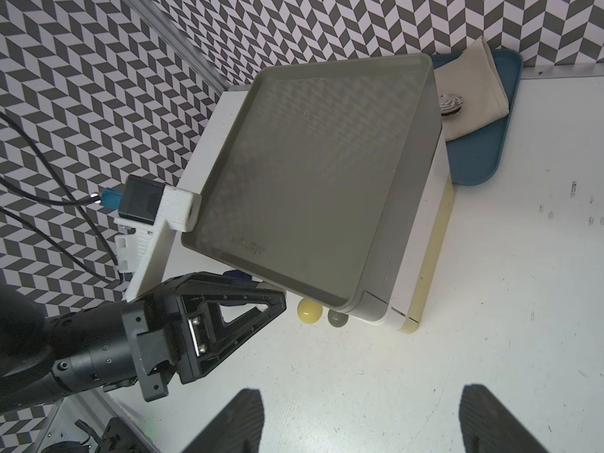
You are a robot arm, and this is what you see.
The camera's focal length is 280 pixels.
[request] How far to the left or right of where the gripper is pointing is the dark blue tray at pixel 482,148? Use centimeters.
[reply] About 19.7 centimeters to the right, I think.
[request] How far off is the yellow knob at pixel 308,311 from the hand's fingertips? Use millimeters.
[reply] Around 221 millimeters to the yellow knob at pixel 308,311.
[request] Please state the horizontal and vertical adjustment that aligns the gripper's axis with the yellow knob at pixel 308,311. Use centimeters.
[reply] The alignment correction needed for the yellow knob at pixel 308,311 in the end effector's frame is 3.9 centimeters to the left and 12.1 centimeters down.
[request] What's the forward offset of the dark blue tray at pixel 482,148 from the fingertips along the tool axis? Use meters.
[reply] Still 0.354 meters.
